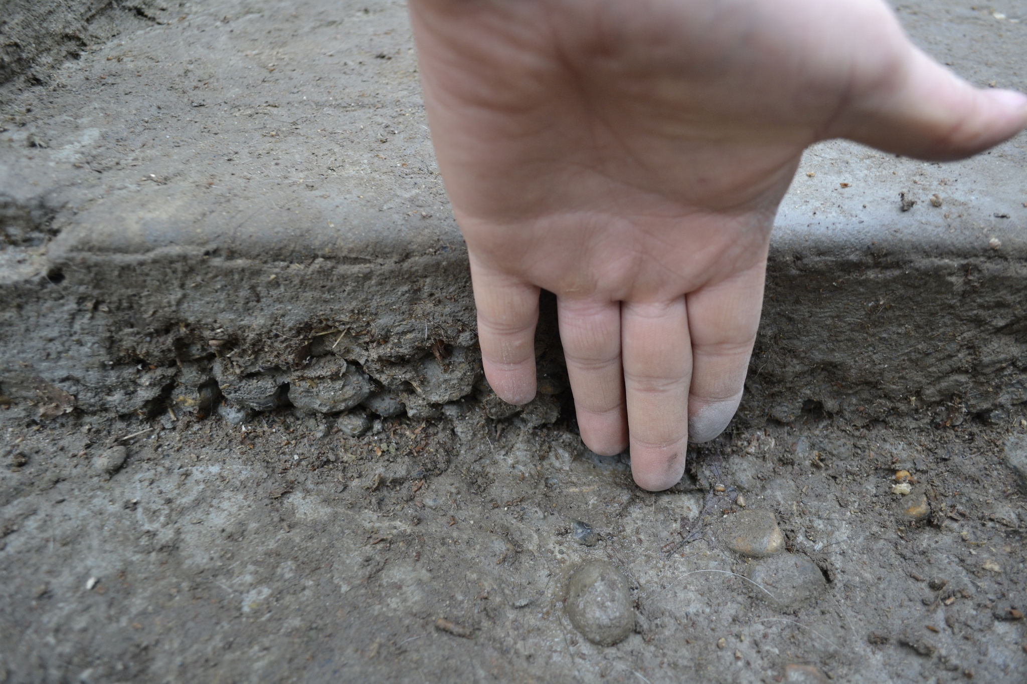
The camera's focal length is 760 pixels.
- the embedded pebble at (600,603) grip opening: 24 millimeters.
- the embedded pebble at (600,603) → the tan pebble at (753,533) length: 71 millimeters.
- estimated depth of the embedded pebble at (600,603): 280 millimeters.
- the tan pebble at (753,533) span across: 19 millimeters.
